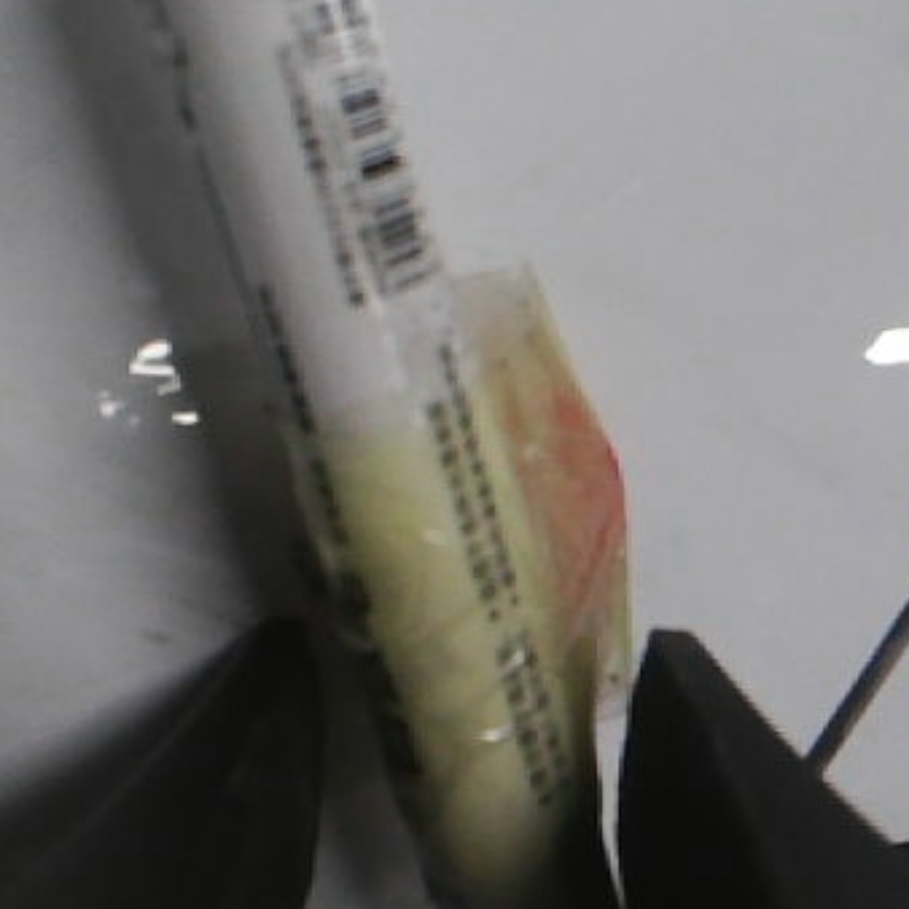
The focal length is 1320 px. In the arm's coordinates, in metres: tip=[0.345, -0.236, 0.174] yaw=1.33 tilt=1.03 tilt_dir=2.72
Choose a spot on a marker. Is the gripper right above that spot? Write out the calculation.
Marker: pixel (458, 488)
Where the gripper would land: (470, 724)
Offset right in the picture ≈ -0.009 m
Offset up in the picture ≈ 0.010 m
Picture right, in the arm's axes = (cos(yaw), sin(yaw)) = (cos(1.33), sin(1.33)) = (0.238, 0.971)
Picture up, in the arm's axes = (-sin(yaw), cos(yaw)) = (-0.971, 0.238)
Move = offset right * picture right + offset up * picture up = -0.009 * (0.238, 0.971) + 0.010 * (-0.971, 0.238) = (-0.012, -0.006) m
New position = tip + move = (0.345, -0.236) + (-0.012, -0.006) = (0.333, -0.242) m
Distance to move = sqrt((-0.012)^2 + (-0.006)^2) = 0.013 m
Lined up (within 0.02 m)? 0.013 < 0.02, so yes
